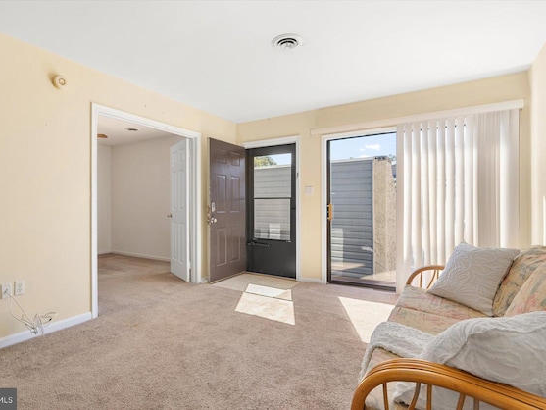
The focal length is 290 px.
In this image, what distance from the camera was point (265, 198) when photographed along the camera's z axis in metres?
4.68

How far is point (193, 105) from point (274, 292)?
8.99 feet

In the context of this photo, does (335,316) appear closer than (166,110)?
Yes

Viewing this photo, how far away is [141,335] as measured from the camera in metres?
2.40

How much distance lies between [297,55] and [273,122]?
1899 millimetres

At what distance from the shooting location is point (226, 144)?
170 inches

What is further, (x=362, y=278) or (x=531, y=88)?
(x=362, y=278)

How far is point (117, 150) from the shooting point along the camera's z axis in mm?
6539

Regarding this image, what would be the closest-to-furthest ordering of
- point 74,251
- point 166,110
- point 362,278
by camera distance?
1. point 74,251
2. point 166,110
3. point 362,278

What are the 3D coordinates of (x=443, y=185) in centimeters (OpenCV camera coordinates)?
(193, -22, 332)

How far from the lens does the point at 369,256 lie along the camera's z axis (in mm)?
4412

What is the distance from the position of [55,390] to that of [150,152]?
508 cm

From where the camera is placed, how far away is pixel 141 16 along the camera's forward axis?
2023 millimetres

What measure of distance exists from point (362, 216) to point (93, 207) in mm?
3558

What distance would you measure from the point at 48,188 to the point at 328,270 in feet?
11.2

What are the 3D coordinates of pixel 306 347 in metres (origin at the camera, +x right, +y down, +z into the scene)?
(0.25, 1.11, 2.24)

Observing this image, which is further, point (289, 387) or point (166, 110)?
point (166, 110)

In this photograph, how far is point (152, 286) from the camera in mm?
3850

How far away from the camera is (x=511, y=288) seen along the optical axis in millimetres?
1792

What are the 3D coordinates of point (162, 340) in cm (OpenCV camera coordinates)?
(-91, 111, 232)

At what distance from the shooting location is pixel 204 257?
13.8 ft

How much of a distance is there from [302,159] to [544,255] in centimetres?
292

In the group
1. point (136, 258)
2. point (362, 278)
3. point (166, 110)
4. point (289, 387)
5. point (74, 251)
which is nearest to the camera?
point (289, 387)
